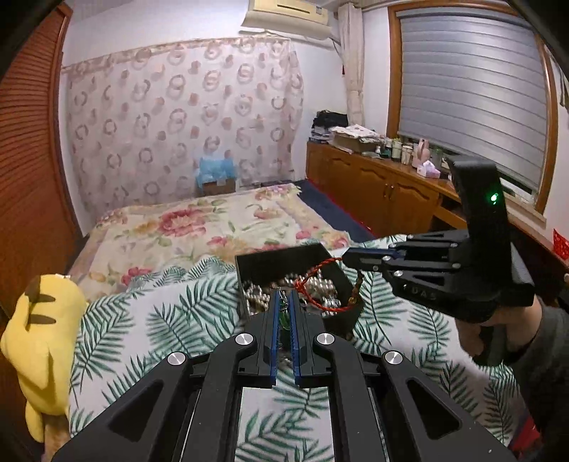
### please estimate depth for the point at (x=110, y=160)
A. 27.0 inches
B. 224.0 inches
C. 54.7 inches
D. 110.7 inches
C.

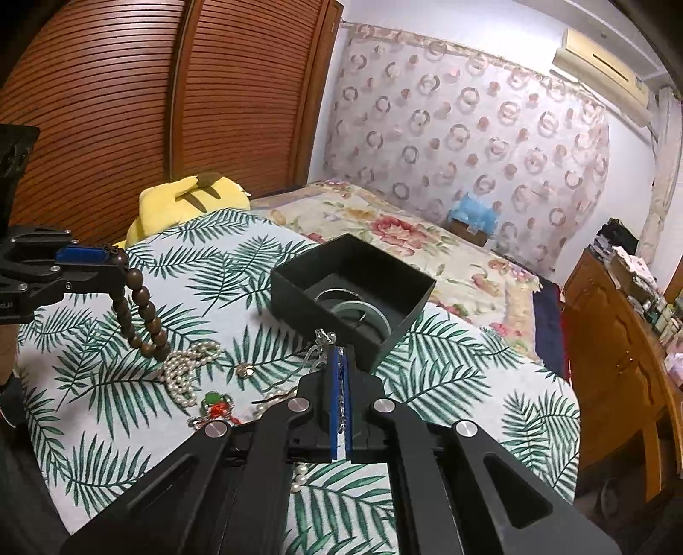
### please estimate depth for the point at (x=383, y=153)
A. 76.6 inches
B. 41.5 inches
A.

